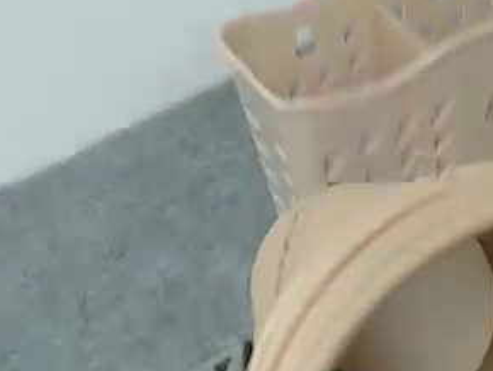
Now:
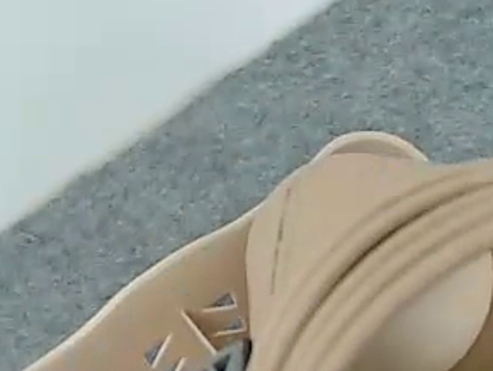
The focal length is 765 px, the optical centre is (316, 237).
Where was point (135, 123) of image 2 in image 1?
hidden
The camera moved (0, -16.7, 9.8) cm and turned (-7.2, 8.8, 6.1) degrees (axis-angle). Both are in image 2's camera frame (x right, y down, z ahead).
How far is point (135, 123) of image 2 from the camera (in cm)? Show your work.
Match in image 1: hidden, so can't triangulate
Depth by eye ~ 44.1 cm
